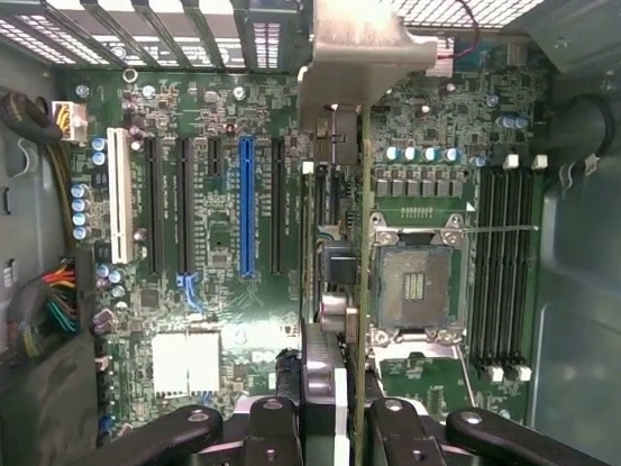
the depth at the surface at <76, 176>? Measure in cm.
28.4 cm
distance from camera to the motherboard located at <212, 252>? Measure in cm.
29.7 cm
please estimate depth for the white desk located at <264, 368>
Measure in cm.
I can't see the white desk here.
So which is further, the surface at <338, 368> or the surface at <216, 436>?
The surface at <338, 368>
